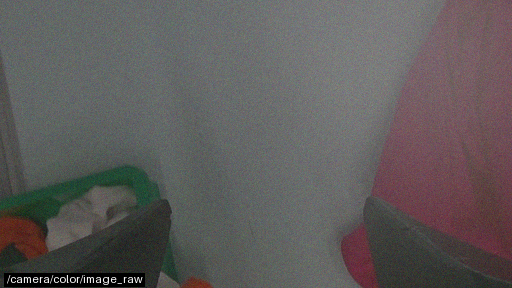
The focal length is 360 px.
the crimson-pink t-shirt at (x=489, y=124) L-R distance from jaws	Right: 7.4in
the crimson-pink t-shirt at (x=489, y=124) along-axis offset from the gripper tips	5.3in
